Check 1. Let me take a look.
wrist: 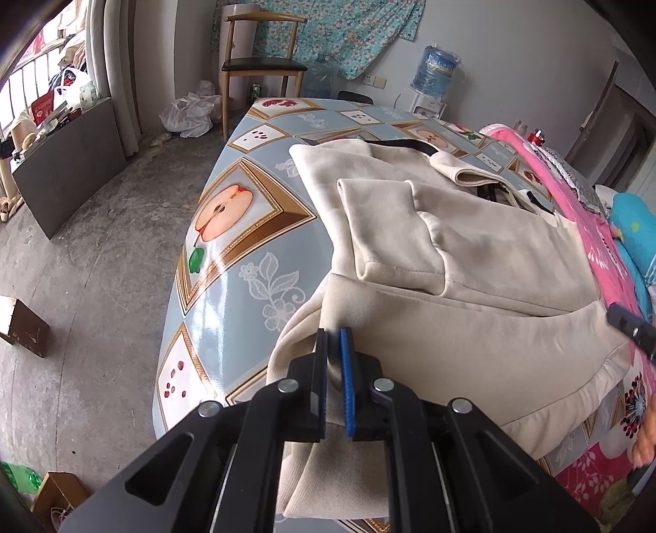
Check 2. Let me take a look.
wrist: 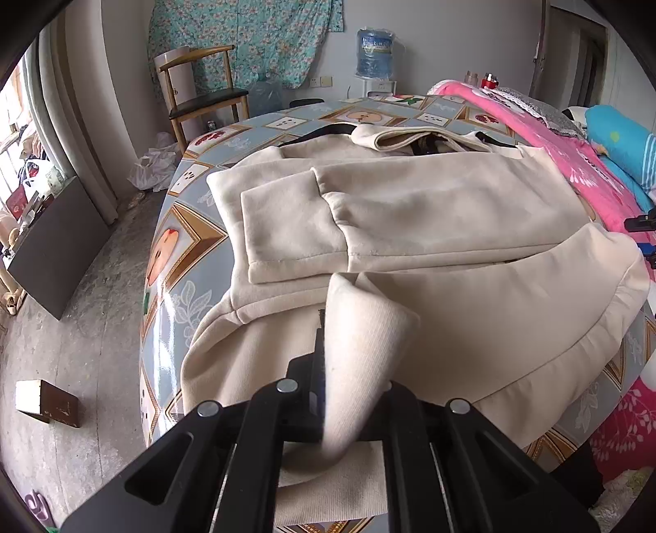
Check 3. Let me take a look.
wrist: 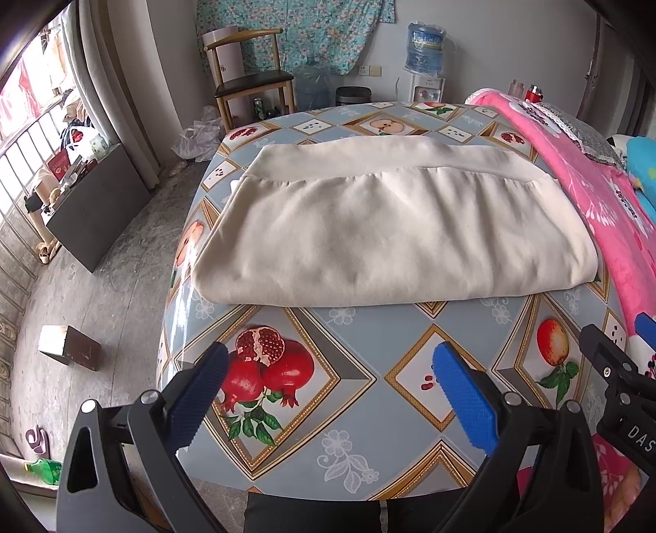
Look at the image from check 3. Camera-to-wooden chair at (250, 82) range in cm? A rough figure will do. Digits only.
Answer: 94
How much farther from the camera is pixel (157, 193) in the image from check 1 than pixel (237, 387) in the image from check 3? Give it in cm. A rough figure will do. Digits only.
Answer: 61
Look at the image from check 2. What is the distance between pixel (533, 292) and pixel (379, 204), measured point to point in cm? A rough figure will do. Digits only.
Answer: 14
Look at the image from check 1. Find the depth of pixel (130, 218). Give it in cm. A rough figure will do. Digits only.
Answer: 70
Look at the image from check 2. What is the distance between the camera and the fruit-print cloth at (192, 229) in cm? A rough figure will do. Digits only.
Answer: 22
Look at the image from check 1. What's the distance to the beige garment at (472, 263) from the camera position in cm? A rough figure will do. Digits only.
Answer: 19
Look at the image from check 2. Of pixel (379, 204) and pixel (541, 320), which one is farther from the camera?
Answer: pixel (379, 204)
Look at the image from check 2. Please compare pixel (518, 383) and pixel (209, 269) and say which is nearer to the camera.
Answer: pixel (518, 383)
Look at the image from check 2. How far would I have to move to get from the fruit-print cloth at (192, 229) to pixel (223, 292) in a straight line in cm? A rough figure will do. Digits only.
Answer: 9
